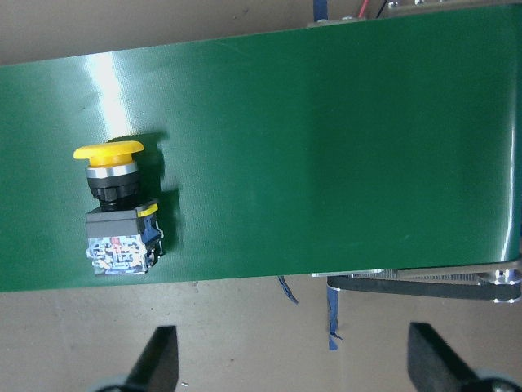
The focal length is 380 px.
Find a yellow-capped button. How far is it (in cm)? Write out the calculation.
Position in the image: (115, 153)
Edge pixels: (107, 143), (110, 166)
Apparent size = sqrt((110 - 107)^2 + (166 - 143)^2) = 23 px
Physical size ≈ 1.3 cm
Distance = focal length * physical size / apparent size = 380 * 1.3 / 23 = 21.5 cm
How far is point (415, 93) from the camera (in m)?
0.222
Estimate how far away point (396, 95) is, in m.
0.223
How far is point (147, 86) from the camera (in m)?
0.234
